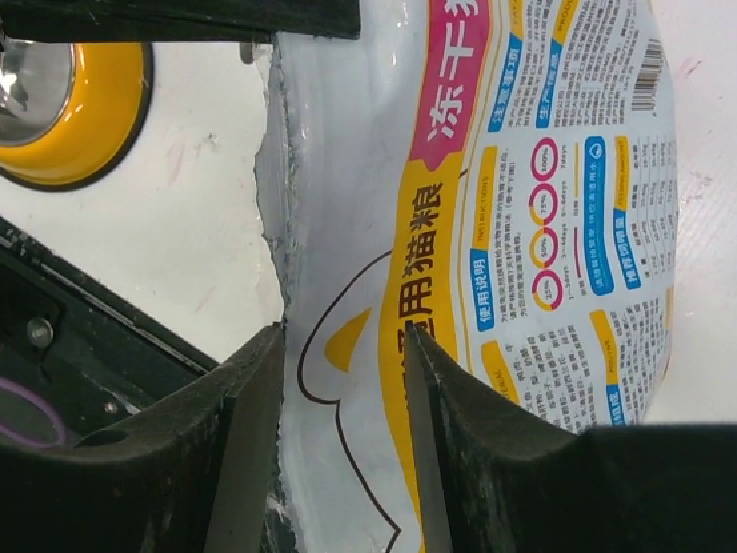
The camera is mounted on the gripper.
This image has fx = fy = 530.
Q: Determine whether point column 709, row 372 or point column 184, row 361 is closer to the camera.
A: That's point column 709, row 372.
Q: Which one is less deep in the scene, point column 680, row 20 or point column 27, row 303?
A: It looks like point column 680, row 20 is nearer.
Q: From where this photo was taken, how far away is point column 412, row 385?
A: Roughly 12.5 centimetres from the viewpoint.
